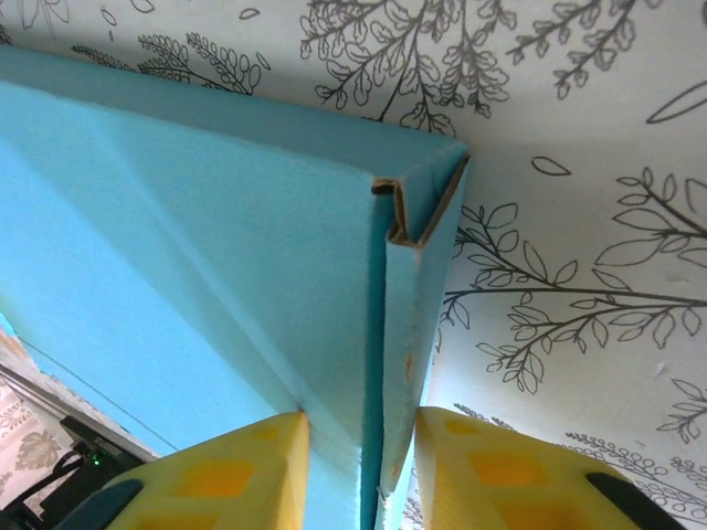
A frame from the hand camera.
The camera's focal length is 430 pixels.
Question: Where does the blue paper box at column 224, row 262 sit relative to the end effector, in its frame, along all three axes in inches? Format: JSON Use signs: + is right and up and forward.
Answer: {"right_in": -1.0, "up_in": 1.5, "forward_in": 0.2}

